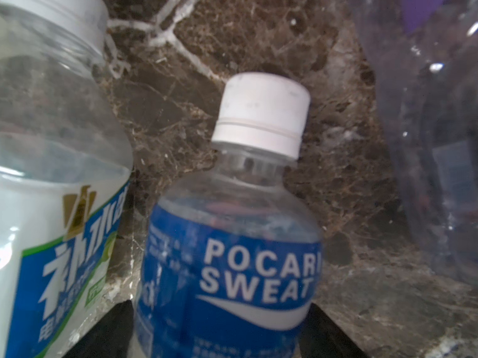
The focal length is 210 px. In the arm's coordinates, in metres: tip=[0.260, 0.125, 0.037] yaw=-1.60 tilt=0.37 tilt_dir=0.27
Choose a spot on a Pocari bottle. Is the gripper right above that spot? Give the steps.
Pocari bottle: at (200, 294)
Where the gripper would land: (216, 282)
Offset right in the picture ≈ -0.001 m
Offset up in the picture ≈ 0.025 m (measured in the arm's xy plane; from this camera angle, the point appears below the landing spot)
Picture right, in the arm's axes = (cos(yaw), sin(yaw)) = (cos(-1.60), sin(-1.60)) = (-0.029, -1.000)
Picture up, in the arm's axes = (-sin(yaw), cos(yaw)) = (1.000, -0.029)
Move = offset right × picture right + offset up × picture up = -0.001 × (-0.029, -1.000) + 0.025 × (1.000, -0.029) = (0.025, 0.000) m
Target = tip + move = (0.260, 0.125) + (0.025, 0.000) = (0.285, 0.125) m
Distance to move = √(0.025² + 0.000²) = 0.025 m
Lined up (within 0.02 m)? 0.025 ≥ 0.02, so no
